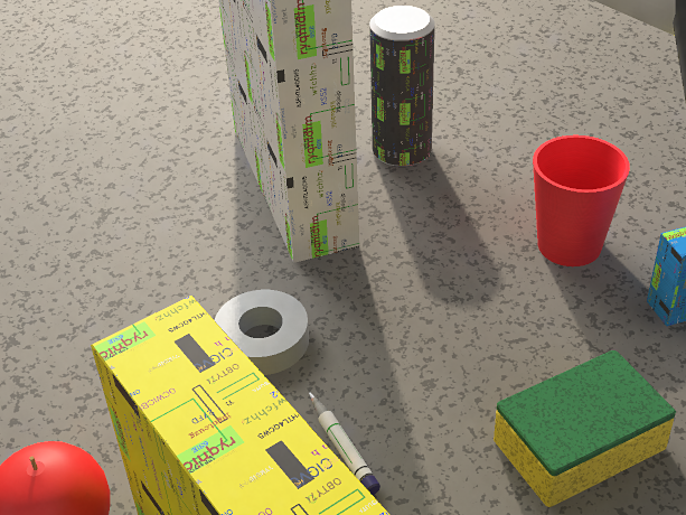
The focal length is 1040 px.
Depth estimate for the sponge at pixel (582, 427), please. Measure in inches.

25.6

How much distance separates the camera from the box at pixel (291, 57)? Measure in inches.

27.8

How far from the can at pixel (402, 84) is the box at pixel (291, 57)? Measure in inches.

6.7

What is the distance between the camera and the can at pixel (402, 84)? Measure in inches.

33.7

